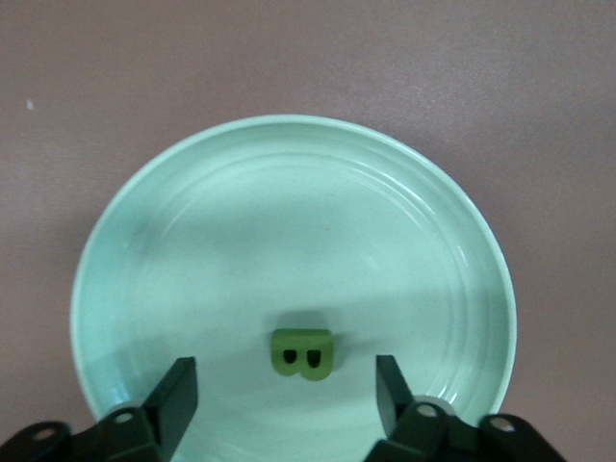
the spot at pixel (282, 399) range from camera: 0.195 m
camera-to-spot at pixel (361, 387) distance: 0.192 m
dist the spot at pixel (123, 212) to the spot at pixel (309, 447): 0.152 m
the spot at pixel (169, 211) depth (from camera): 0.175 m
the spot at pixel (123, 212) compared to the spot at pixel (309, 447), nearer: The spot at pixel (123, 212)
